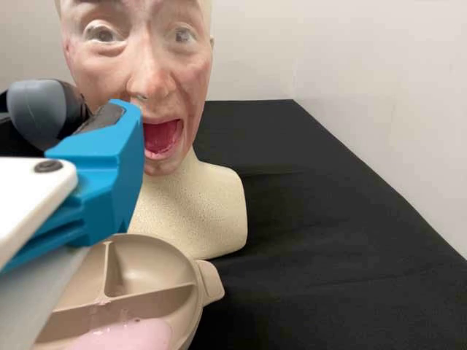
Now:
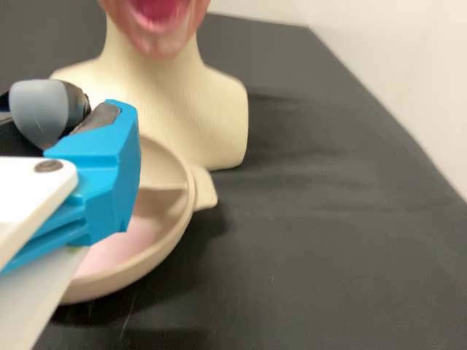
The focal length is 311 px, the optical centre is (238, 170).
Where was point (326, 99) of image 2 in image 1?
[317, 169]
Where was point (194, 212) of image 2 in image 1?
[204, 306]
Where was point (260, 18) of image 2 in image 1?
[249, 99]
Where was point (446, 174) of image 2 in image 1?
[439, 231]
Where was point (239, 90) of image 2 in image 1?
[234, 181]
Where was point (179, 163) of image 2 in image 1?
[187, 262]
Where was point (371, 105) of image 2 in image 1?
[358, 169]
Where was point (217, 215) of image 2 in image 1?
[227, 305]
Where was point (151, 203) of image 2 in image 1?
[165, 304]
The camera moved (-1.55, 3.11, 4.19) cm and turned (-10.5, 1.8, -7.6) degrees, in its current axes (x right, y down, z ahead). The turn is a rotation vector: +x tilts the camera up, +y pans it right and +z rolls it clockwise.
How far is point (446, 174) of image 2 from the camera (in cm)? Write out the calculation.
Same point in image 1: (439, 231)
Lens distortion: small
Corrected for the turn = (439, 231) rotated by (10.5, -1.8, 7.6) degrees = (415, 197)
Disparity in x = 415 - 446 = -31 px
Pixels from centre = 415 - 238 = 177 px
Depth = (focal length * move right - pixels from centre * move ahead) / disparity = (311 * (-1.55) - 177 * 4.19) / (-31) = (-482.05 - 741.63) / (-31) = -1223.68 / (-31) = 39.5 cm
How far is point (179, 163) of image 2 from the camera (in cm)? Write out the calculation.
Same point in image 1: (187, 262)
Lens distortion: small
Corrected for the turn = (187, 262) rotated by (10.5, -1.8, 7.6) degrees = (171, 195)
Disparity in y = 195 - 163 = 32 px
Pixels from centre = 195 - 170 = 25 px
Depth = (focal length * move down - pixels from centre * move ahead) / disparity = (311 * 3.11 - 25 * 4.19) / 32 = (967.21 - 104.75) / 32 = 862.46 / 32 = 27.0 cm
